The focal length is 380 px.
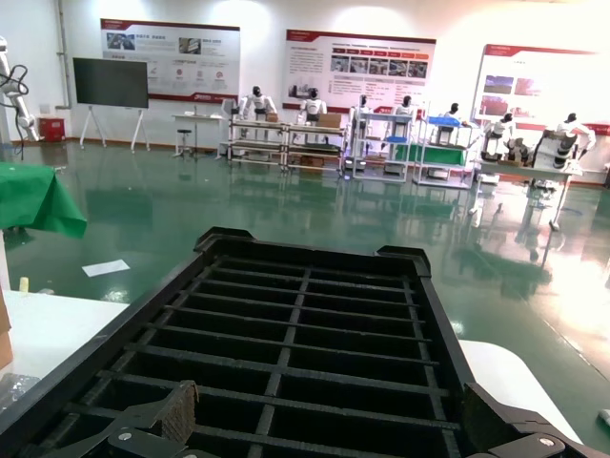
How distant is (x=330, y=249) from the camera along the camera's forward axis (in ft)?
1.866

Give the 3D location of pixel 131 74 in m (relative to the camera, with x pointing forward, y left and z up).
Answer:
(6.230, 2.961, 2.633)

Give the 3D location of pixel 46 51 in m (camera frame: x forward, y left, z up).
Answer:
(6.193, 4.375, 3.025)

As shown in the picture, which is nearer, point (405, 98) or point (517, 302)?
point (517, 302)

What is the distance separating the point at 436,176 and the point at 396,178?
704 mm

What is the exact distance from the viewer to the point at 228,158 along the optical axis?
6643 millimetres

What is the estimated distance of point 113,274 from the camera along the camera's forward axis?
230.5 cm

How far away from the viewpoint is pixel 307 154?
6.092m

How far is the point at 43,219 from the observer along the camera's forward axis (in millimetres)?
1803

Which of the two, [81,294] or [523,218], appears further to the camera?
[523,218]

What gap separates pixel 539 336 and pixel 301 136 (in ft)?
15.727

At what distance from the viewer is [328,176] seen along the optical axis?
609.4 centimetres

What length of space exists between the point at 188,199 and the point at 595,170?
20.555ft

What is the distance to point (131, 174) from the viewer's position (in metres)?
5.100

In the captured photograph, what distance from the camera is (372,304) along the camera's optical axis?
465 mm

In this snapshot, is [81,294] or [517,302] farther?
[517,302]

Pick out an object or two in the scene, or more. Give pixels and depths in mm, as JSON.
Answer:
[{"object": "container", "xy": [305, 316], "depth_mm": 441}]

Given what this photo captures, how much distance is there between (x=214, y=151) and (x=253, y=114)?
995mm
